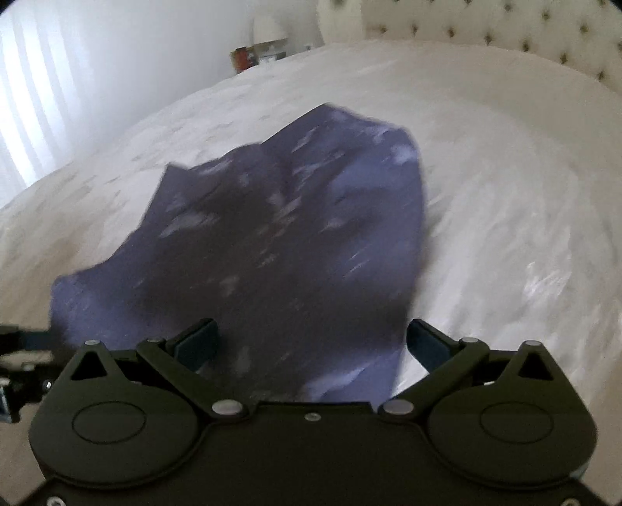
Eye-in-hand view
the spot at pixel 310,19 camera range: 117.7 cm
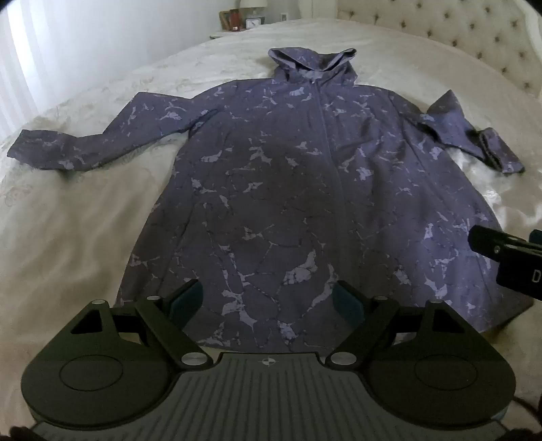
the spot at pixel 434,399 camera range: 4.0 cm
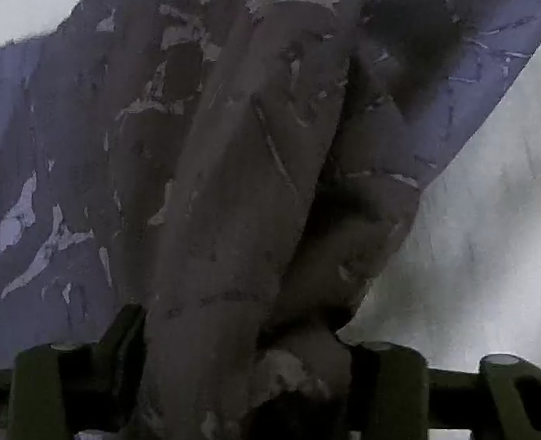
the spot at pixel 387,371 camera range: 9.0 cm
